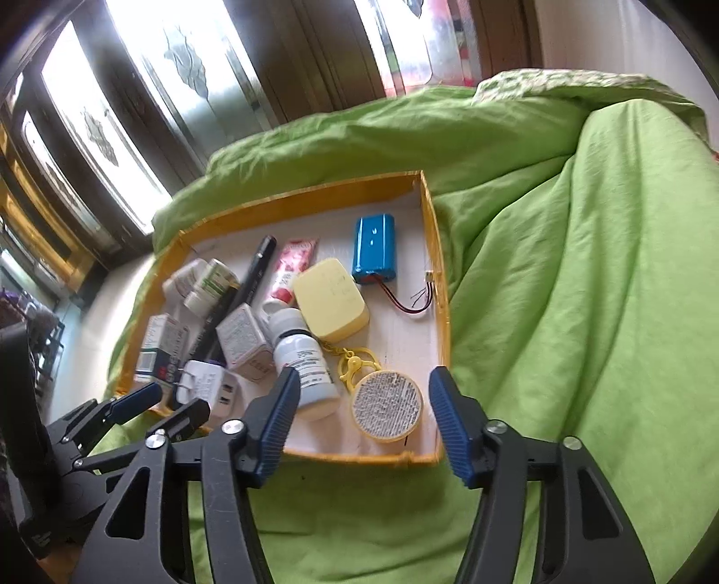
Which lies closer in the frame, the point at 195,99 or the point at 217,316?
the point at 217,316

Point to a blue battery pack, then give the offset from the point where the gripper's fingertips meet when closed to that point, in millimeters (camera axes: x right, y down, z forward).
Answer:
(373, 249), offset (8, -79, 88)

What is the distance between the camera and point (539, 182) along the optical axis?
0.21m

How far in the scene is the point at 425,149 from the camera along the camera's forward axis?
0.25 metres

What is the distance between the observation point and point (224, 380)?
7.36 inches

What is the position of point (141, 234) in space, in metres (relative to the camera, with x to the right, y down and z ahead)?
(-1.496, -0.471, 1.394)

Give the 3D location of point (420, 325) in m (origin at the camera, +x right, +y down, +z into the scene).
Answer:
(0.041, 0.015, 0.191)

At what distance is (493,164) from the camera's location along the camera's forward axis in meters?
0.23

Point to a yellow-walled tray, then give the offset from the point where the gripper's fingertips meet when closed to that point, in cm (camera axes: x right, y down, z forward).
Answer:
[438,252], offset (4.8, -7.0, 4.3)

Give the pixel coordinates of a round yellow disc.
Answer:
[386, 411]

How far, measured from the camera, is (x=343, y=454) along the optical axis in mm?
158

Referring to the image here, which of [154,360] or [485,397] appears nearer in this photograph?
[485,397]

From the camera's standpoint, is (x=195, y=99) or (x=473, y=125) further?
(x=195, y=99)

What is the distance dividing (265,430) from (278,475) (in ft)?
0.42

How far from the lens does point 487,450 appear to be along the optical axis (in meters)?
0.07

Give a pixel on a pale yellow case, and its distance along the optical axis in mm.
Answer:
[332, 305], 198 mm

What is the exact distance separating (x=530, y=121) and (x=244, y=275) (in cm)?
34.6

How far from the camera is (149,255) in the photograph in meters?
1.51

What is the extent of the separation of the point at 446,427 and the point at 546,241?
16.9cm

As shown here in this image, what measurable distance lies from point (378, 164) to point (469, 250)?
5.60 inches

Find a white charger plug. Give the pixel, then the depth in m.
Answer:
(211, 388), 0.180 m

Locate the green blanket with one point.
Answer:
(561, 291)

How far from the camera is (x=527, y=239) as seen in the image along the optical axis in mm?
185
